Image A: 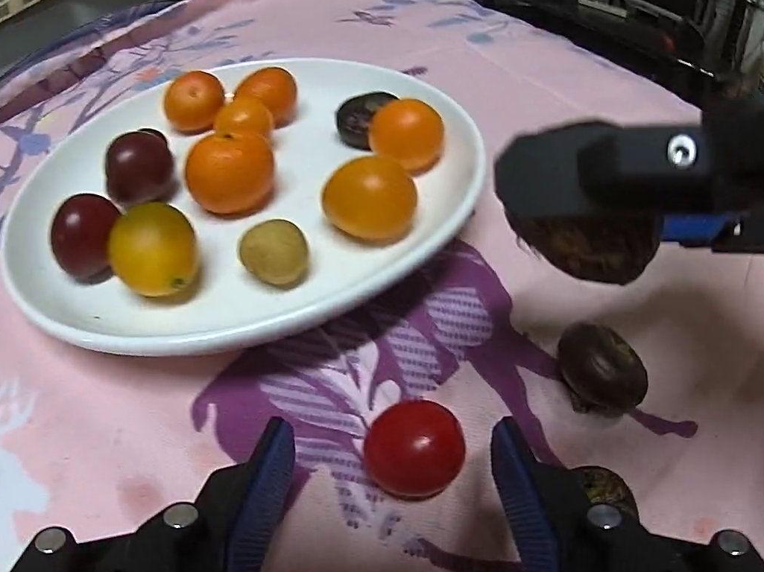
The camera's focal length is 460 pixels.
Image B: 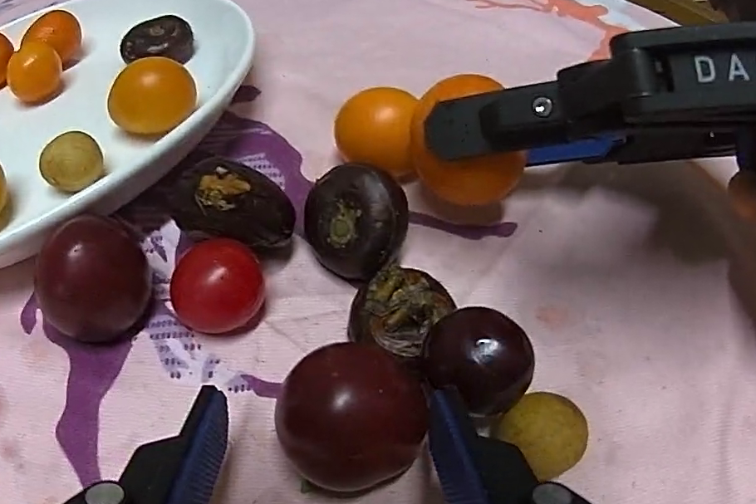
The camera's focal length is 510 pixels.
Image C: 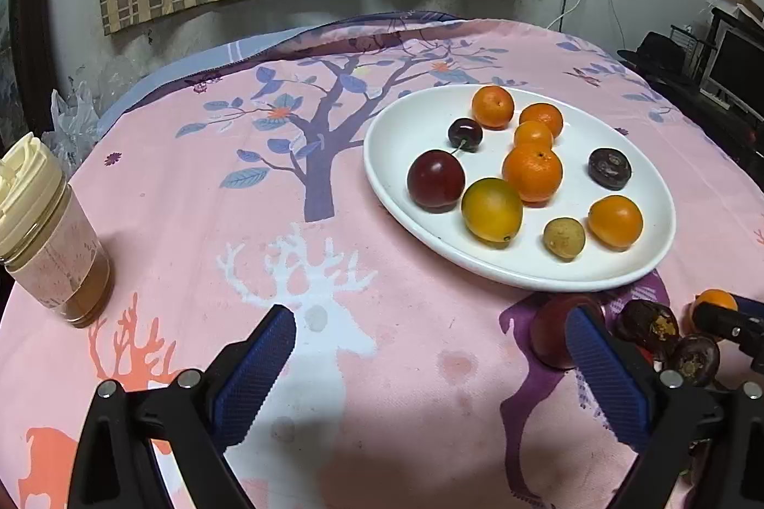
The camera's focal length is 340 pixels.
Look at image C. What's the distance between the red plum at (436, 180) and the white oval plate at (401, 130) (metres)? The actual distance between the red plum at (436, 180) and the white oval plate at (401, 130) is close to 0.091 meters.
